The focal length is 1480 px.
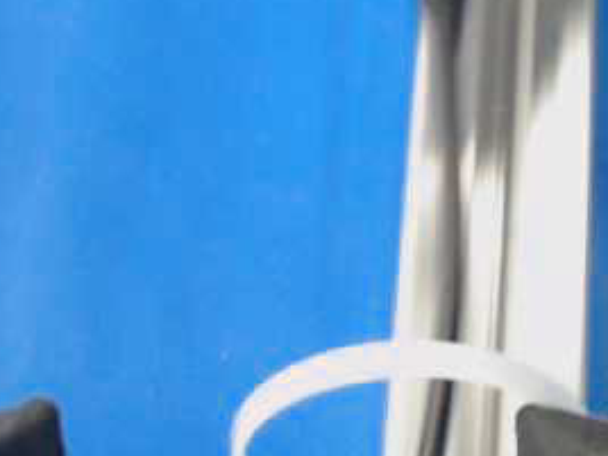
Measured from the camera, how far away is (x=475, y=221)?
9.47 inches

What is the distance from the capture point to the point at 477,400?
222 millimetres

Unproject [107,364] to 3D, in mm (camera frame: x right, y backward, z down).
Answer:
(-34, -257, 24)

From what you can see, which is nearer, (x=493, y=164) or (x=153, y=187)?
(x=493, y=164)

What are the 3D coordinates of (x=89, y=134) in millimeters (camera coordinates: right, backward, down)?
(-41, -283, -18)

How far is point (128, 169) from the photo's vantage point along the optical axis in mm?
279

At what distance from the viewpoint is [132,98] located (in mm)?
288

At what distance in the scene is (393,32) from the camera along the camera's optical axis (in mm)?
294

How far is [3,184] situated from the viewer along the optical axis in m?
0.278

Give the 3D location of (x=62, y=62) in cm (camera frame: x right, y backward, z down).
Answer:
(-4.7, -29.3, -3.2)

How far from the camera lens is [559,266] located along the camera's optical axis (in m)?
0.233

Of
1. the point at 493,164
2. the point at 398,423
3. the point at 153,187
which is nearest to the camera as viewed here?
the point at 398,423

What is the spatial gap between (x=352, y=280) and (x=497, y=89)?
42 millimetres

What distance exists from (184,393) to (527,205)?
0.067m

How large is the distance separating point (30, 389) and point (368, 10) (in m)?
0.102

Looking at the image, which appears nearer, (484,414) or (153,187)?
(484,414)

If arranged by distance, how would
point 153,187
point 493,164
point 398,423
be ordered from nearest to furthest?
point 398,423 → point 493,164 → point 153,187

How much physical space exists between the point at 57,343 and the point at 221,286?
3.1cm

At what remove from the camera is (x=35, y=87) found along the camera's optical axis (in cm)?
29.0

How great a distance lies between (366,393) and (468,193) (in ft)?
0.127

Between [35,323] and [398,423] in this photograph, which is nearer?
[398,423]

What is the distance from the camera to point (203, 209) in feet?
0.899

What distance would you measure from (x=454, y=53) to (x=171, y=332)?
6.9 centimetres
